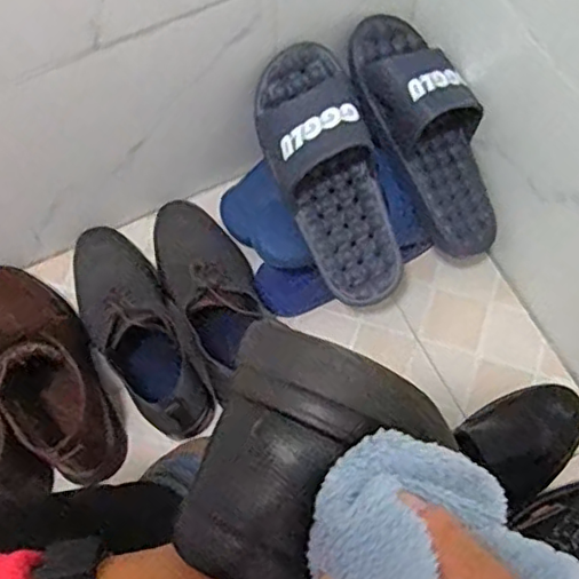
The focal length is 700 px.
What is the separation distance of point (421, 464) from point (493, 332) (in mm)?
634

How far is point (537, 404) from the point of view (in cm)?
74.1

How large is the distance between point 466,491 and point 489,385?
59.4 centimetres

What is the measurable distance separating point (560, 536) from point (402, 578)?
524 mm

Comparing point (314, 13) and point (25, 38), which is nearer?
point (25, 38)

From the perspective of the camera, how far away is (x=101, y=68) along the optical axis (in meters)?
0.682

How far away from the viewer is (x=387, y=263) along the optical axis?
755mm

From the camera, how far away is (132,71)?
70.4cm

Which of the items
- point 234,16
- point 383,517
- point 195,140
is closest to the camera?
point 383,517

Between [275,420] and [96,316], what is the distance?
61.8 centimetres

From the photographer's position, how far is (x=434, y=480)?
0.239 m

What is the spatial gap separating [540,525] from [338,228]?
366 millimetres

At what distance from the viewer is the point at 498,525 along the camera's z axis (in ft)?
0.753

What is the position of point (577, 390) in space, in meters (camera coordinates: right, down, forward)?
(0.323, 0.116, 0.786)

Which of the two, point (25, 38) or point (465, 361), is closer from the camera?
point (25, 38)

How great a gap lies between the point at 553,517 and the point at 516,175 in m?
0.388

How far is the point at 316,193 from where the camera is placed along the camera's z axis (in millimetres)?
768

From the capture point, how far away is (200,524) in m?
0.256

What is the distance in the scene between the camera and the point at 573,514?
0.667 meters

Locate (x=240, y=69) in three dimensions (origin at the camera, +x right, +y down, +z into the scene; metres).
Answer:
(-0.052, -0.230, 0.769)

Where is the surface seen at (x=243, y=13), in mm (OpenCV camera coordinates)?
(-45, -262, 705)

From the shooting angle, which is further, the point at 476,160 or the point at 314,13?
the point at 476,160

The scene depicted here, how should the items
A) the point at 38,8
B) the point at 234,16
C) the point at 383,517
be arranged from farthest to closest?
the point at 234,16
the point at 38,8
the point at 383,517
